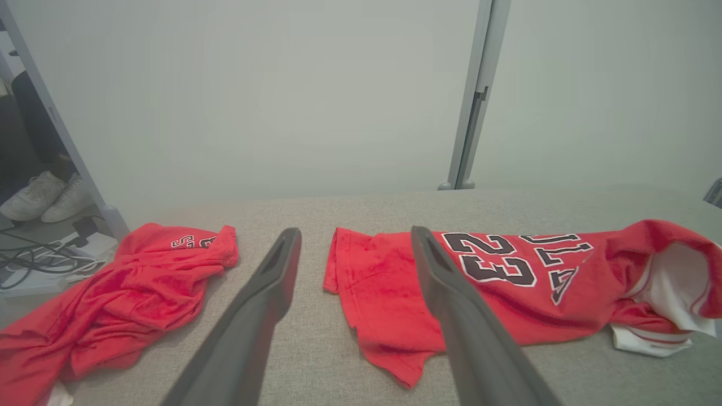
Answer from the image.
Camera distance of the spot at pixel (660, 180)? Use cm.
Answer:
87.9 cm
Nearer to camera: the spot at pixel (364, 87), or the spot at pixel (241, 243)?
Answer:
the spot at pixel (241, 243)
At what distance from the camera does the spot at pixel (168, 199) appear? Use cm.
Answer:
74.1 cm
